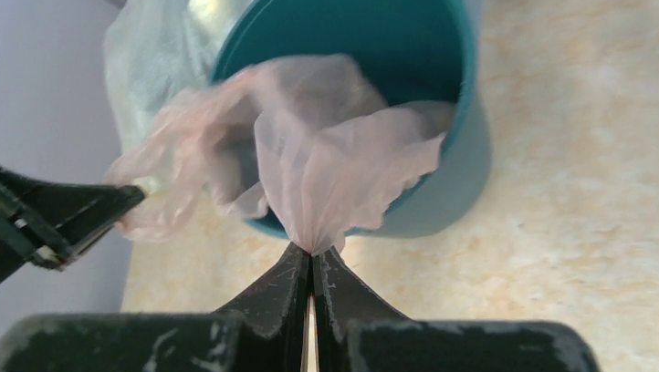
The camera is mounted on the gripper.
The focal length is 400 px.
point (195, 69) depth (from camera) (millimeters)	498
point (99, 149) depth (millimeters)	812
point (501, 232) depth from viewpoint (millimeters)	478
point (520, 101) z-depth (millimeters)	496
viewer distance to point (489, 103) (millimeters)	514
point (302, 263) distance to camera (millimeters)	108
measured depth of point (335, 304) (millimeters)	81
